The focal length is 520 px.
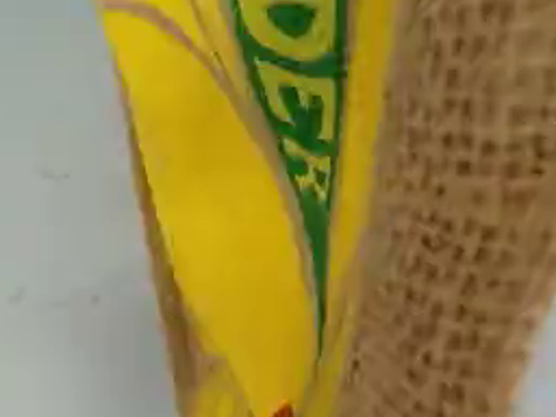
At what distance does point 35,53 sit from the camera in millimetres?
471

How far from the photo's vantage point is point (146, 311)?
487mm

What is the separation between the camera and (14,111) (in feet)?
1.56

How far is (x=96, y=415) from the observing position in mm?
501

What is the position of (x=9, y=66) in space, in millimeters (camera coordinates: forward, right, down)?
(473, -217, -109)

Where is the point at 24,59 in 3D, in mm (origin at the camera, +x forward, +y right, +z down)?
(472, -203, -114)

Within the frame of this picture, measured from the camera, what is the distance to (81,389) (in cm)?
49.9

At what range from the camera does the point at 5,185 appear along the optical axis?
483 millimetres

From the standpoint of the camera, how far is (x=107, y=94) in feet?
1.54

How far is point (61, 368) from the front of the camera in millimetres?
498

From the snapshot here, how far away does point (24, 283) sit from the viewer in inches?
19.32
